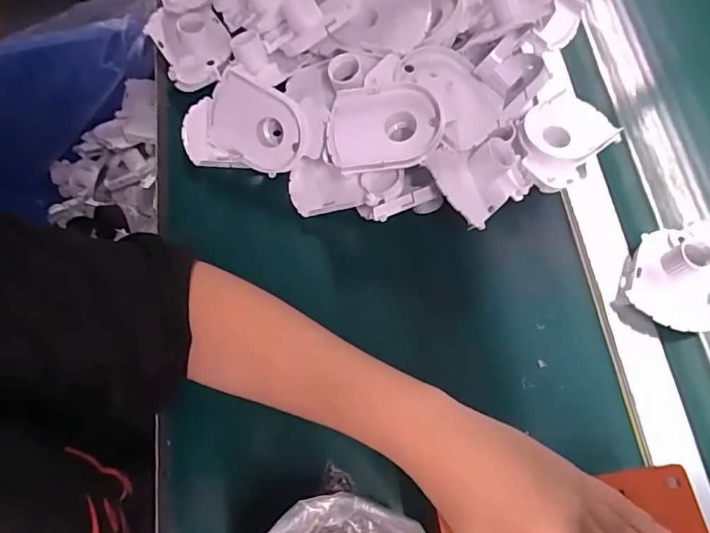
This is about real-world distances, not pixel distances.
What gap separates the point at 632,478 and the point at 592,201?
0.313m

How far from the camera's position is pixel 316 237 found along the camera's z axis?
1.466ft

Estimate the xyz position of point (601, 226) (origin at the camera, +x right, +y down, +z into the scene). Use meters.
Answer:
(0.250, -0.039, 0.539)

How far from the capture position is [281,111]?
425 millimetres

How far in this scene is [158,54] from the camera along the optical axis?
0.503 meters

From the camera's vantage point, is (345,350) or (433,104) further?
(433,104)

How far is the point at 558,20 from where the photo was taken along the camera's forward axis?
47.7 centimetres

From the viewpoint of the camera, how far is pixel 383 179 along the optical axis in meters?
0.414

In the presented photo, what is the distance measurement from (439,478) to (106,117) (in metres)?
0.747

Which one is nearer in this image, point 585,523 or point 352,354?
point 585,523

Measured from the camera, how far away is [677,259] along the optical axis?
1.385ft

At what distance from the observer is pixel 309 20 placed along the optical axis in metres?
0.447

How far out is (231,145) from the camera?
444 millimetres

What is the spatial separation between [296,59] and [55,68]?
43.5cm

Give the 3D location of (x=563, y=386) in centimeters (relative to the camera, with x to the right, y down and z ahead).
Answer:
(15.7, 9.1, 38.9)

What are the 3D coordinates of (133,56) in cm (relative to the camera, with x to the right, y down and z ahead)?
(-29.9, -28.0, 71.5)

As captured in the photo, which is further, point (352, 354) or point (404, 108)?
point (404, 108)

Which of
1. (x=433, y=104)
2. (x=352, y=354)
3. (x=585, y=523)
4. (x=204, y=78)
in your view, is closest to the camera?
(x=585, y=523)

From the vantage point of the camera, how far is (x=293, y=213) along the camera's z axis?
44.7 cm

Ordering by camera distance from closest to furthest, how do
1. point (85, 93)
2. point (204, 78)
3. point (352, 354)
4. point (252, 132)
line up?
point (352, 354) → point (252, 132) → point (204, 78) → point (85, 93)

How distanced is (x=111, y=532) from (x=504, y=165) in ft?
1.157

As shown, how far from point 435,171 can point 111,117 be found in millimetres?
612

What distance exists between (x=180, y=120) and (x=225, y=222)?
10.4 cm
